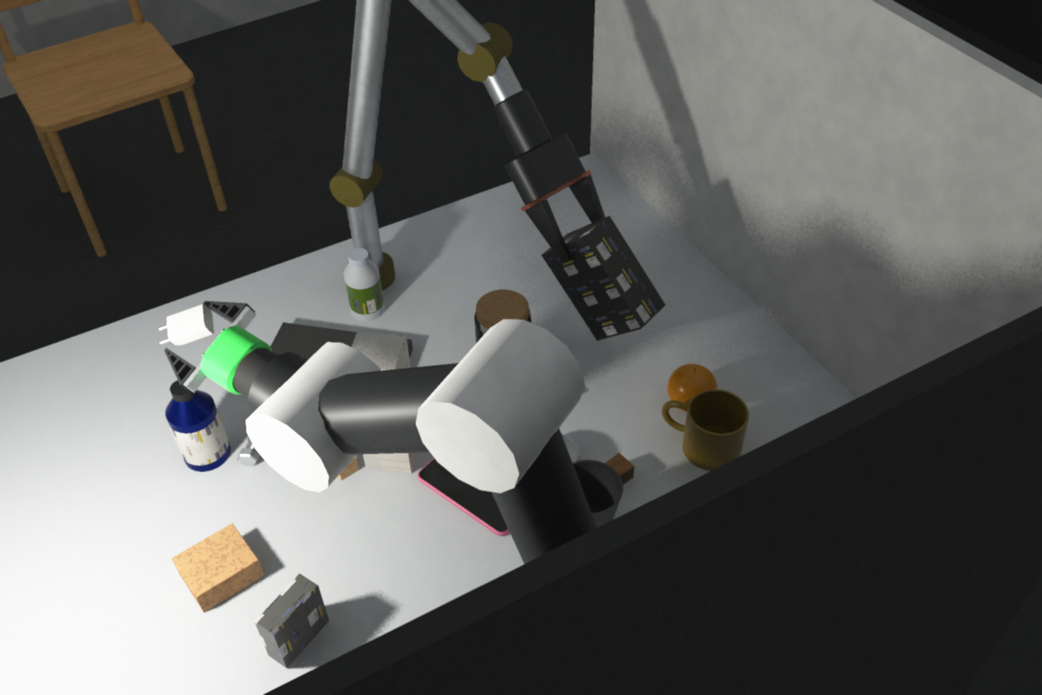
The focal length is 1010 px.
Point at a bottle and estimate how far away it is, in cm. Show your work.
Location: (197, 429)
Endpoints: (172, 434), (218, 415)
Size in pixels = sqrt((218 - 172)^2 + (434 - 415)^2) = 50 px
Real size: about 6.3 cm
Distance from the camera = focal length * real size / size in pixels = 1010 * 6.3 / 50 = 127.3 cm
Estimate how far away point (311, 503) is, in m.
1.35
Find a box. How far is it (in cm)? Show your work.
Location: (218, 567)
Endpoints: (187, 585), (249, 547)
Size in pixels = sqrt((249 - 187)^2 + (585 - 547)^2) = 73 px
Real size: about 8.5 cm
Distance from the camera = focal length * real size / size in pixels = 1010 * 8.5 / 73 = 117.6 cm
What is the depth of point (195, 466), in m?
1.39
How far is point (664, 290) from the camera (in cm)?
163.2
